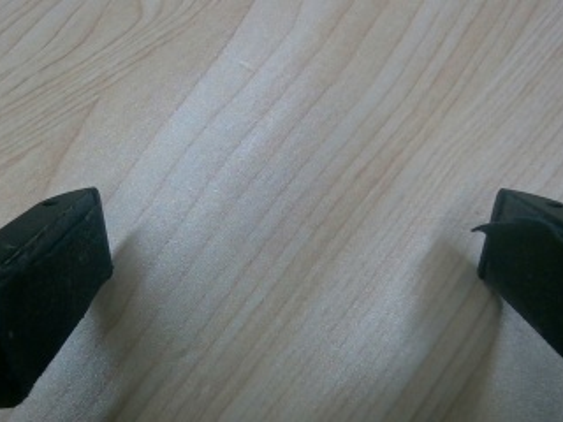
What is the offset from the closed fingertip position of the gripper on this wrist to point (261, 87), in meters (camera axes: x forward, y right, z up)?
(0.005, -0.013, 0.040)

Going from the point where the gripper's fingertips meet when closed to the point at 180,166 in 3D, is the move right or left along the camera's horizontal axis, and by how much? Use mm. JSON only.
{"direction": "left", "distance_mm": 34}

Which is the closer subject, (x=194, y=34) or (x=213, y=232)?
(x=213, y=232)

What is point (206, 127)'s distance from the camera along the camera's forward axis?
0.111m

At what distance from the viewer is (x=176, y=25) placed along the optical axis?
126 mm

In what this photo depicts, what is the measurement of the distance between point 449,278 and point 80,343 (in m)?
0.091

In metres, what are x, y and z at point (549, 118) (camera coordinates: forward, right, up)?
(0.117, 0.081, 0.028)

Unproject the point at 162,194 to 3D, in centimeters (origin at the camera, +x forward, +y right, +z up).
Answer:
(10.2, -3.2, 0.5)

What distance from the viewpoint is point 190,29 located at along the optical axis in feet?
0.411

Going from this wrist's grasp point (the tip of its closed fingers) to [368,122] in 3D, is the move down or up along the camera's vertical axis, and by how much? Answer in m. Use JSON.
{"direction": "up", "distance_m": 0.028}

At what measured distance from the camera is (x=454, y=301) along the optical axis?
0.095m

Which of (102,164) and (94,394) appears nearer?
(94,394)

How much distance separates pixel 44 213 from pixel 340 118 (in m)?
0.081

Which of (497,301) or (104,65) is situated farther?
(104,65)

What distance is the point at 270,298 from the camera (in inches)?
3.66

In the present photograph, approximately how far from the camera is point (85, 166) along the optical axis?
104 mm

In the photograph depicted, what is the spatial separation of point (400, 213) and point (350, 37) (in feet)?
0.206

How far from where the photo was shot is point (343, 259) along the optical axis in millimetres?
97

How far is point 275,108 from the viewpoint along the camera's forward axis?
114 millimetres

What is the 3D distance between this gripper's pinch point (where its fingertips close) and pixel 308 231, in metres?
0.012

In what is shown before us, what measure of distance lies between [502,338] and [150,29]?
5.36 inches

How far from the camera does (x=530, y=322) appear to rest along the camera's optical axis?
7.6cm

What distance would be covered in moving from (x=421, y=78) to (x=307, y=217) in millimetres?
60

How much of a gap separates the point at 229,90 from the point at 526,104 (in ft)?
0.299

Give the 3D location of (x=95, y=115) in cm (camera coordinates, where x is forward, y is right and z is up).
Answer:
(11.1, -5.5, 2.8)
